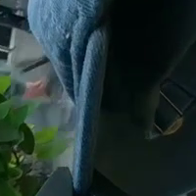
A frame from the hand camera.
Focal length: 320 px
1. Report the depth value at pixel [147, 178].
184 millimeters
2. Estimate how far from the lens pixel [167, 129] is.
182 millimeters
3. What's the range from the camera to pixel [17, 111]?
271 millimeters
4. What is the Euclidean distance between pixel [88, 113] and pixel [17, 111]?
199 millimeters
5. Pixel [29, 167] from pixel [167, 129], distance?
134 millimeters
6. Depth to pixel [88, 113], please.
84 millimeters
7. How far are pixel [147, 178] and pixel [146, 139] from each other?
25 millimeters
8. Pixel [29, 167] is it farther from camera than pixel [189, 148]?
yes
